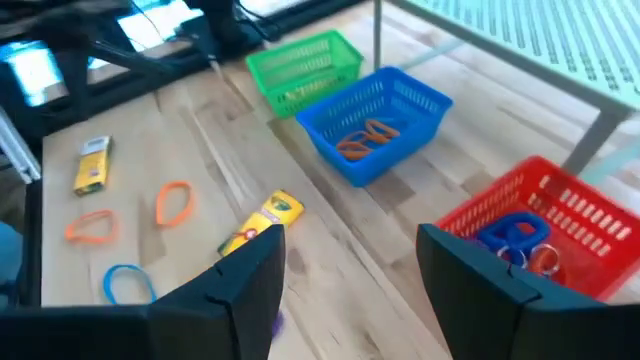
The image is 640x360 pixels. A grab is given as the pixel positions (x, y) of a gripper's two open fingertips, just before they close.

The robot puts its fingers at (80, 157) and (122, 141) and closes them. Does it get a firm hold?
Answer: Yes

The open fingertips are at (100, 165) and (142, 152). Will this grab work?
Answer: No

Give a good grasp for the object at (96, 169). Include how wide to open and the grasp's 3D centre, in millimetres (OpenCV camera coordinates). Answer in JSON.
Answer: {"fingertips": [[76, 170], [120, 156]], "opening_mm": 64, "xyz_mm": [-333, -24, 469]}

